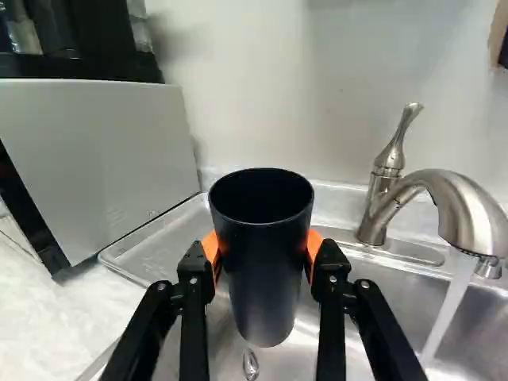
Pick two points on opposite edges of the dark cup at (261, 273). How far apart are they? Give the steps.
Real size ≈ 16.5 cm
Edge pixels: (261, 168), (261, 346)
Apparent size = 346 - 168 = 178 px
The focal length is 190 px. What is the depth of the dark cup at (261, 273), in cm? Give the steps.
Distance = focal length × real size / apparent size = 190 × 16.5 / 178 = 17.6 cm
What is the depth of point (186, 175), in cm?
53.6
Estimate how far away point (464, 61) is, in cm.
30.7
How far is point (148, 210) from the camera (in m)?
0.445
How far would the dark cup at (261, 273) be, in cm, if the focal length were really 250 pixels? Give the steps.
Distance = focal length × real size / apparent size = 250 × 16.5 / 178 = 23.2 cm
